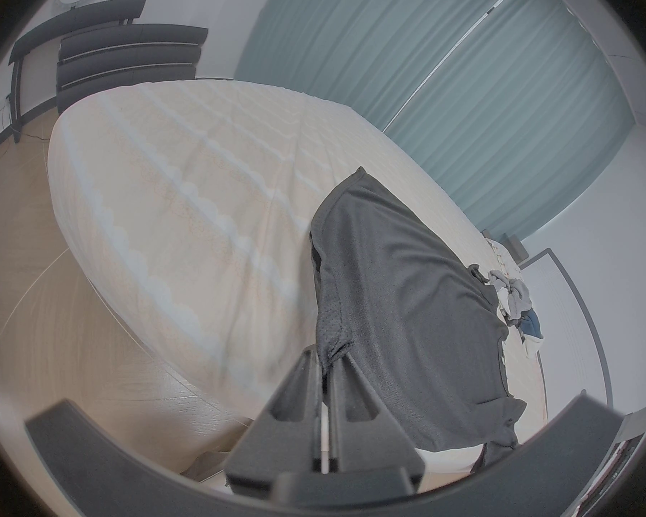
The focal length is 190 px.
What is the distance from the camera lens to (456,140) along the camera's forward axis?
3.609 feet

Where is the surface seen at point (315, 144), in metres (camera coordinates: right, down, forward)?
(-0.016, -0.235, 0.346)

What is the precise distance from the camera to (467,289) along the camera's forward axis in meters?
0.347

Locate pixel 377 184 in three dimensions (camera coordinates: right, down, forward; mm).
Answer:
(116, -157, 371)

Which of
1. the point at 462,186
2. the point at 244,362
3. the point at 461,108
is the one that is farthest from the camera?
the point at 462,186

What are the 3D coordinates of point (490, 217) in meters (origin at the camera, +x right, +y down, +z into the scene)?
(1.552, -0.366, 1.346)

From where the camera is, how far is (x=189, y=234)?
0.427 ft

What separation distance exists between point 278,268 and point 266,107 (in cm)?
41.2

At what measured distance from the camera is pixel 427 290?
10.04 inches

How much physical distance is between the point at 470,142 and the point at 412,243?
4.963 feet

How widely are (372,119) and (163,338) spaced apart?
1719 mm

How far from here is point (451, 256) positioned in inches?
15.84

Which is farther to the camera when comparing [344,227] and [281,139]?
[281,139]

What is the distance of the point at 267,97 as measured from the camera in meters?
0.397

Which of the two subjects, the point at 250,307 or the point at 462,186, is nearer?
the point at 250,307

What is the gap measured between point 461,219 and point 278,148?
1.053 m

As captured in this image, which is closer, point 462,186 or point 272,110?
point 272,110

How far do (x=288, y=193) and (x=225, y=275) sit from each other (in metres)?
0.131

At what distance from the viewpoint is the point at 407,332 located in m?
0.188

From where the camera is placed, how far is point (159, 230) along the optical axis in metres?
0.117

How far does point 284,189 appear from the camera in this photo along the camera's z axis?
0.217 metres

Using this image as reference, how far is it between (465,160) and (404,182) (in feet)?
3.914

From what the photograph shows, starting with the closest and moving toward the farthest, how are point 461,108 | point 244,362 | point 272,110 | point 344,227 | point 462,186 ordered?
1. point 244,362
2. point 344,227
3. point 272,110
4. point 461,108
5. point 462,186
